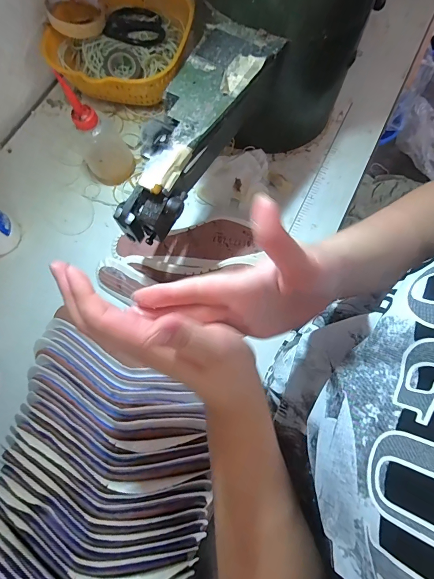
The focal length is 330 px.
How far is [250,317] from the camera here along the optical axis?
25.7 cm

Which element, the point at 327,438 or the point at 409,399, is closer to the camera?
the point at 409,399

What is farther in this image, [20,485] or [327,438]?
[20,485]

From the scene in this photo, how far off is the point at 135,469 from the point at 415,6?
0.872 meters

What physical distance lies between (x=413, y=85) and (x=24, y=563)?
1513 millimetres

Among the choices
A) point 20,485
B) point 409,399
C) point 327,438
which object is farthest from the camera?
point 20,485

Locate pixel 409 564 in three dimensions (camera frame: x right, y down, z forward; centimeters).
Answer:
(9.3, 13.1, 16.6)

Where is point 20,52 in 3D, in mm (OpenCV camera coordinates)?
(-281, -340, 462)

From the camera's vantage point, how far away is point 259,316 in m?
0.258

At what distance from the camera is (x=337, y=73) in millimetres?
432

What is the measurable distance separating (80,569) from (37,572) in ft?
0.143

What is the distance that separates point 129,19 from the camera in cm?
50.9

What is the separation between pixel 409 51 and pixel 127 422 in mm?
760

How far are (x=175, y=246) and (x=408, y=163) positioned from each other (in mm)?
1262

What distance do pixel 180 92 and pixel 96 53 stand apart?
0.275m

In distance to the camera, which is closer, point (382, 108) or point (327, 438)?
point (327, 438)

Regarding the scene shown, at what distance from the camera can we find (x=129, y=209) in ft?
1.056

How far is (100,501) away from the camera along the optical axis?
1.125 ft

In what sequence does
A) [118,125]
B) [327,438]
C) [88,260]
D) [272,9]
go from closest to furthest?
1. [327,438]
2. [272,9]
3. [88,260]
4. [118,125]

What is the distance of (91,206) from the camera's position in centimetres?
49.3

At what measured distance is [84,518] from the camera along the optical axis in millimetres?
344

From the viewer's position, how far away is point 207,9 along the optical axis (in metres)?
0.357

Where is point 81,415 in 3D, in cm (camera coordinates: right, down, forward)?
(-14.9, 13.7, 37.7)
